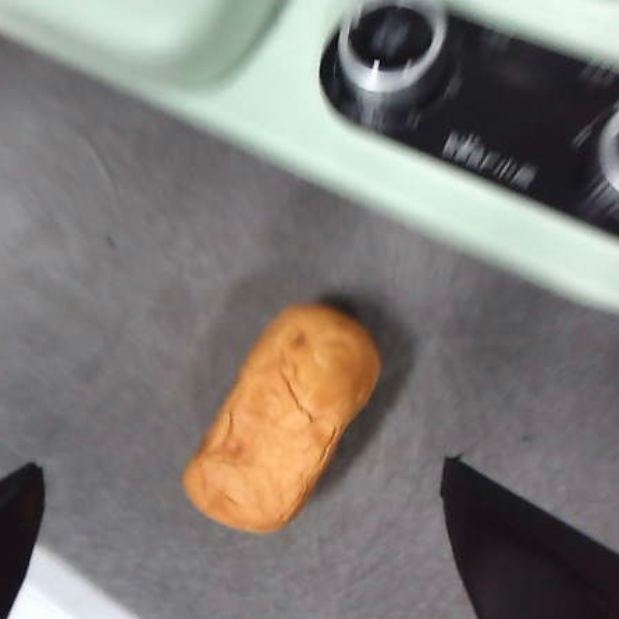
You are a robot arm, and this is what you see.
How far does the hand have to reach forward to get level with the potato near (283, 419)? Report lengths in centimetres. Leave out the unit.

9.3

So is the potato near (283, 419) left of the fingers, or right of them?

right

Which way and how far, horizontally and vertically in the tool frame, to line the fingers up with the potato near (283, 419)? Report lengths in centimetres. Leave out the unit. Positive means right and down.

(1.4, 3.8)

